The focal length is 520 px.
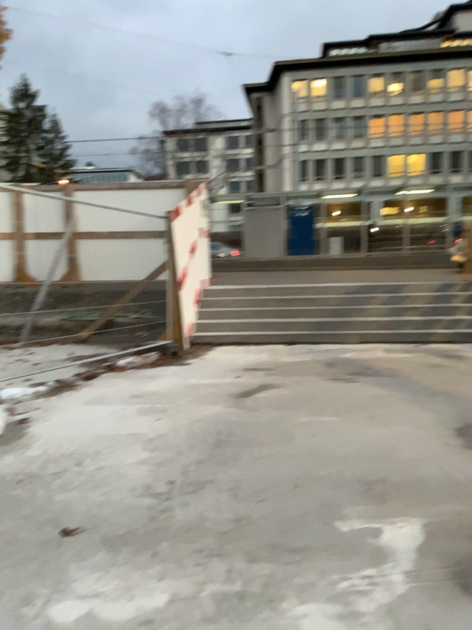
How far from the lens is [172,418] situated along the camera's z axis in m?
4.38

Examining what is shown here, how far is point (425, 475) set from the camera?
3.23 metres

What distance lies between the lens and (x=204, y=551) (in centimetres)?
252

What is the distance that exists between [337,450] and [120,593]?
186 cm

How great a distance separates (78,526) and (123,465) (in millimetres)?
748

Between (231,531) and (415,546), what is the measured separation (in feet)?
2.97

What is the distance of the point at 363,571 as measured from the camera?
2336 mm

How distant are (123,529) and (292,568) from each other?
36.5 inches

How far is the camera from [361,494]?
9.91ft

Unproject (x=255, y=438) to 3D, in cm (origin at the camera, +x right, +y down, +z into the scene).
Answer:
(15, 97, 391)

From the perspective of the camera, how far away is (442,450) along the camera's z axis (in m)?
3.58

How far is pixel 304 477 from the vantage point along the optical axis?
3.26 meters

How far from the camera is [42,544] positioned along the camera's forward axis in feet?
8.62

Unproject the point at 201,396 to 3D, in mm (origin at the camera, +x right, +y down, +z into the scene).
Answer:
(-318, 837, 4969)

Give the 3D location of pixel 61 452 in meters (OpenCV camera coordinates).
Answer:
(-1.25, 1.04, 3.75)

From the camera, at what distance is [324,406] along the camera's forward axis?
4551 millimetres
